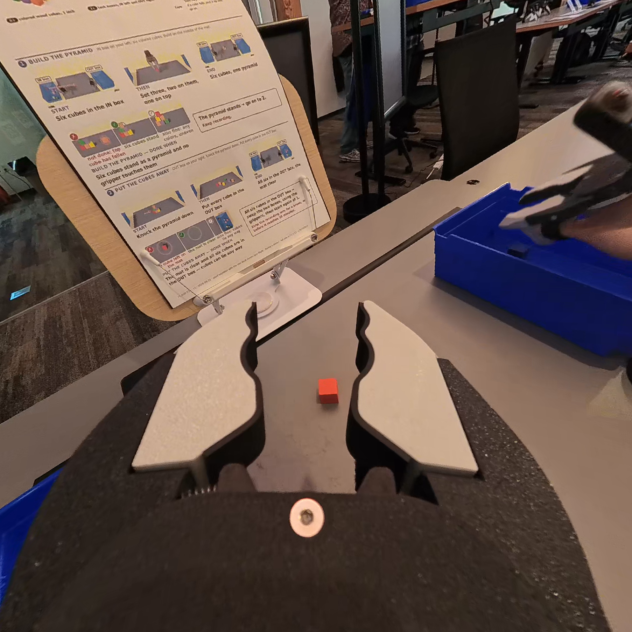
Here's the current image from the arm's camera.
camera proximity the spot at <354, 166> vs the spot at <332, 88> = The spot at <354, 166>.
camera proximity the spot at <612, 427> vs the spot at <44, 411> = The spot at <612, 427>.
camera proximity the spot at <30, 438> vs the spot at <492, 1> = The spot at <30, 438>.
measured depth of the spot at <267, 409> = 0.404 metres.
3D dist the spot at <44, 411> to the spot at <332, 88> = 5.661 metres.
